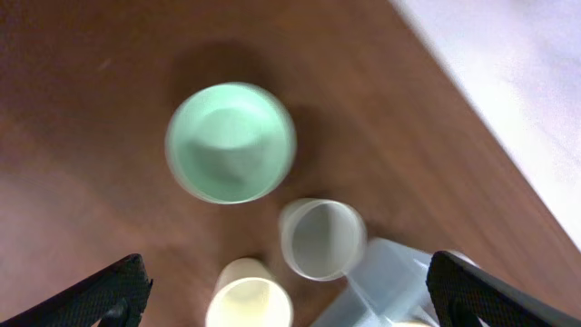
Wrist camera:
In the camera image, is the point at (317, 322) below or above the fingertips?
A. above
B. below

B.

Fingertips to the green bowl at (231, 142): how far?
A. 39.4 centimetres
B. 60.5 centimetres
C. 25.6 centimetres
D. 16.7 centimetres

C.

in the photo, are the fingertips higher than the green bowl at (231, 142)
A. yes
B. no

B.

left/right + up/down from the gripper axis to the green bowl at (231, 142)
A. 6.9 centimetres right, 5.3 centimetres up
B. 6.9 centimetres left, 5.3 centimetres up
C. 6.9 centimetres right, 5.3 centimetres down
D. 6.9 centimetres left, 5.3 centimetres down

D.

